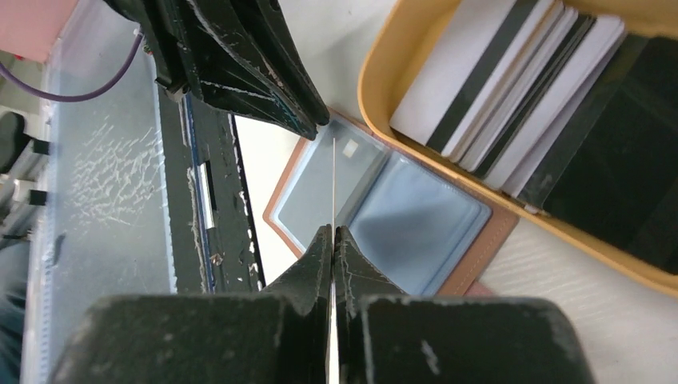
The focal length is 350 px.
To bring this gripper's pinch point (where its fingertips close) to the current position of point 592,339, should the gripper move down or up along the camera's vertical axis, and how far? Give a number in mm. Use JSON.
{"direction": "down", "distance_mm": 48}

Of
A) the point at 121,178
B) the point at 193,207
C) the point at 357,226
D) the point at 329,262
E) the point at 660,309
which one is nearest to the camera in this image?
the point at 329,262

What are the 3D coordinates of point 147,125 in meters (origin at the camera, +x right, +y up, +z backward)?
(-0.239, 0.086, -0.432)

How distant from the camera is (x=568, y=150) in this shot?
0.507ft

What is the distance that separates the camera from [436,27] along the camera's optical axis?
20.0 cm

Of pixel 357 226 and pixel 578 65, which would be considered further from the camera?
pixel 357 226

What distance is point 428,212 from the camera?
0.647 ft

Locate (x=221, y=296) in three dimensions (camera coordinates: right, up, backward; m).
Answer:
(-0.011, -0.010, -0.034)

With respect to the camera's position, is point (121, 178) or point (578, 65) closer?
point (578, 65)

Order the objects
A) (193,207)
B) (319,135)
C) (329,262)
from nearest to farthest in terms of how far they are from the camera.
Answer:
(329,262) < (319,135) < (193,207)

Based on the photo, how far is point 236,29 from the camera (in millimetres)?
182

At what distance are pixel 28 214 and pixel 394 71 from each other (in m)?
0.76

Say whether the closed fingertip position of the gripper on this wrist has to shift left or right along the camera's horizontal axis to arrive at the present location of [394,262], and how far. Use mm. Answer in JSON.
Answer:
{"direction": "right", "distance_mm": 35}

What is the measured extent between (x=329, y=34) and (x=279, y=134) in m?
0.09

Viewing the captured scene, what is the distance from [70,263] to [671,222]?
0.66 m

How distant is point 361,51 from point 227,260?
0.20 metres

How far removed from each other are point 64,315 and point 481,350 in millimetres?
642

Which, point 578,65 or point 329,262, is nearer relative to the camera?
point 329,262

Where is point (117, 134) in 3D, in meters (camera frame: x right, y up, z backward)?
(-0.311, 0.084, -0.485)

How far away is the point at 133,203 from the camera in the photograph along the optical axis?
0.42m

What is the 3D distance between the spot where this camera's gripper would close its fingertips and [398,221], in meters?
0.07

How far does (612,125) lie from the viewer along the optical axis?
148 millimetres

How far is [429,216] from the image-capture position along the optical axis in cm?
19.6

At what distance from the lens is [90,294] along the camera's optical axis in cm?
45.4

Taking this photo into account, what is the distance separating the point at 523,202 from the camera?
6.48 inches

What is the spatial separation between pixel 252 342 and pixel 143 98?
0.51 metres

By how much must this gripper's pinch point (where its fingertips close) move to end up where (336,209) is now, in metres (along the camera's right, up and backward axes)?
(0.001, 0.006, -0.082)
